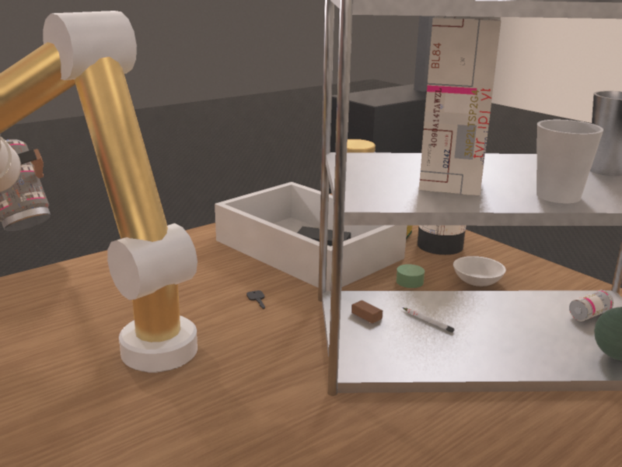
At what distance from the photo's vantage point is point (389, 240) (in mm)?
1184

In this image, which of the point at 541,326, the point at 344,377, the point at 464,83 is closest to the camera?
the point at 464,83

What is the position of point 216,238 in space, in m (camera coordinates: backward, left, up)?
(-1.293, 0.182, -0.010)

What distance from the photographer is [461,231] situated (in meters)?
1.25

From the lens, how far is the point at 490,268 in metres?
1.17

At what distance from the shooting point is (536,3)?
679mm

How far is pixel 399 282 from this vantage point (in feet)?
3.71

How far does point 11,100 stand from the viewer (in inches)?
32.91

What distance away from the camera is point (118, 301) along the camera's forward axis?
1.06 meters

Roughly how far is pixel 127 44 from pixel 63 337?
1.378 ft

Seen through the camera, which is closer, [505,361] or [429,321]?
[505,361]

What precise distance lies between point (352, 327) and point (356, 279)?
0.19 metres

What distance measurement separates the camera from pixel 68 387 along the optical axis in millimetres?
849

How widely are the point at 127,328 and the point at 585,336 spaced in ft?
2.10

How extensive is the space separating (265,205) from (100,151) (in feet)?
1.77

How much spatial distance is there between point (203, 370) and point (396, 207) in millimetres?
340

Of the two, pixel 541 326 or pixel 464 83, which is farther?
pixel 541 326

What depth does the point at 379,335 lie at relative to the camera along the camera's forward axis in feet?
3.12

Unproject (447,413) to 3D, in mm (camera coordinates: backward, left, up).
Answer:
(-813, -165, -218)

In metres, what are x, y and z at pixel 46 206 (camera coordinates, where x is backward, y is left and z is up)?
(-1.177, 0.463, 0.047)

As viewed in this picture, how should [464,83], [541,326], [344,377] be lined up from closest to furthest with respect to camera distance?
[464,83]
[344,377]
[541,326]

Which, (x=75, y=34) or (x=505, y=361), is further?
(x=505, y=361)

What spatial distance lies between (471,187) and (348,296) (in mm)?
317
